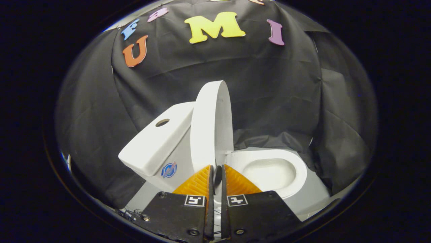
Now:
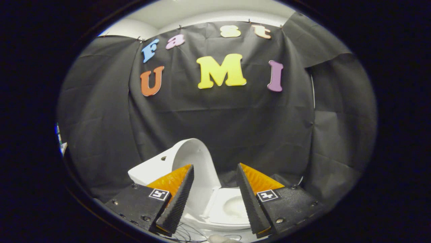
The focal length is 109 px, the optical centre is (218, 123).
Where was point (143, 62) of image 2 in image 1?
[124, 40]
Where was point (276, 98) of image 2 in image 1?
[279, 51]
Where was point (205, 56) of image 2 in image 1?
[193, 16]
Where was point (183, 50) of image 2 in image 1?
[167, 18]
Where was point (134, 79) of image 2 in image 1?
[116, 57]
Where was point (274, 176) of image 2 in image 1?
[283, 134]
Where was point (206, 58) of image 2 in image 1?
[195, 18]
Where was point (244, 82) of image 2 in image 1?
[243, 34]
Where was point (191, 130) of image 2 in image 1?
[189, 87]
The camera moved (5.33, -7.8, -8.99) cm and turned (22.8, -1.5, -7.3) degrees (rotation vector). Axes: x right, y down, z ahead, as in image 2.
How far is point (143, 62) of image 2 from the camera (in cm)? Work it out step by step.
In image 1: (124, 40)
Lens distortion: too large to triangulate
Estimated depth ≈ 87.7 cm
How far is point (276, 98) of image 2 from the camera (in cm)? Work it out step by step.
In image 1: (279, 51)
Lens distortion: too large to triangulate
Estimated depth ≈ 82.4 cm
